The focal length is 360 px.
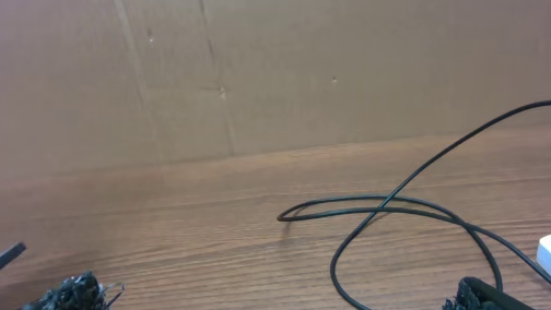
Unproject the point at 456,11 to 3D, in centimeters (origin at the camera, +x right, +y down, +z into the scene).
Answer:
(26.8, -21.2, 51.9)

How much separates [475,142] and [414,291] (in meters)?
0.333

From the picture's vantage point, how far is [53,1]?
1.930 ft

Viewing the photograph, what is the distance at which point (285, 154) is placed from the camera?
615 millimetres

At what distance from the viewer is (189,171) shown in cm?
62.2

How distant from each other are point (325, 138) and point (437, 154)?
0.186m

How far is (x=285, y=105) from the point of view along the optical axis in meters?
0.607

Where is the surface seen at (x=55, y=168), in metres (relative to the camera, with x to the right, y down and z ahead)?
(-0.438, 0.028, 0.713)

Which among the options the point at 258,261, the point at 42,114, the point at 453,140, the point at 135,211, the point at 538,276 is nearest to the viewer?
the point at 538,276

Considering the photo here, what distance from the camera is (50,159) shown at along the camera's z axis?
0.706 m

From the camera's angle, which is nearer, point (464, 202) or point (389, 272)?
point (389, 272)

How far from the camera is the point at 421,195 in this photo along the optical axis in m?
0.437

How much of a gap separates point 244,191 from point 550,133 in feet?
1.549

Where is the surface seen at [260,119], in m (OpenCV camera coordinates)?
(-0.025, -0.061, 0.622)

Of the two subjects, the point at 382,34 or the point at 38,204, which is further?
the point at 38,204

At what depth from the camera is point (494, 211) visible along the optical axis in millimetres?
384

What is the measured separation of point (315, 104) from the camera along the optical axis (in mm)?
600

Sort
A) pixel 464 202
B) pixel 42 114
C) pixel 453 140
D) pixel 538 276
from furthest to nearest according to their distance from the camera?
pixel 42 114 → pixel 453 140 → pixel 464 202 → pixel 538 276

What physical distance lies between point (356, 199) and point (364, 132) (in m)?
0.188

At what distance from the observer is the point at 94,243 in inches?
18.21

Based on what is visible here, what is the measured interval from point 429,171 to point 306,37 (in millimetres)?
275

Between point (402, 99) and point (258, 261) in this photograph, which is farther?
point (402, 99)

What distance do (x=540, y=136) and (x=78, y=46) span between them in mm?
757
